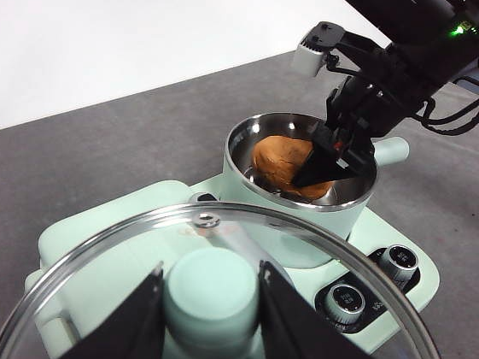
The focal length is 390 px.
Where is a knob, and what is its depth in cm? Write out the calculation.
Position in the image: (345, 302)
Opposite edges: (336, 321), (353, 286)
Apparent size = √((353 − 336)² + (321 − 286)²) = 39 px
Actual size ≈ 3.6 cm
Distance = focal length × actual size ÷ apparent size = 390 × 3.6 ÷ 39 = 36.0 cm
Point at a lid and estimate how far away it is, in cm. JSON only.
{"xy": [180, 296], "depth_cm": 10.9}
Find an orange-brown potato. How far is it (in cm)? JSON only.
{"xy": [278, 156], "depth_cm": 41.7}
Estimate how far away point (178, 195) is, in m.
0.42
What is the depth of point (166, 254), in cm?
30.2
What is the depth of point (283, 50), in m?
0.91
